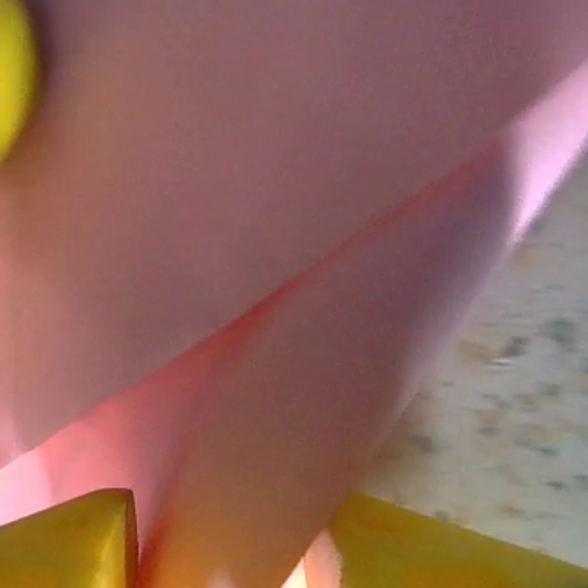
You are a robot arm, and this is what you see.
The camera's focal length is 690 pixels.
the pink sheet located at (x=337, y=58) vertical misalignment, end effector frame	up 59 mm
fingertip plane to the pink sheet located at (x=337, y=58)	13 mm
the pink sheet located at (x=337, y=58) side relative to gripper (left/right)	right
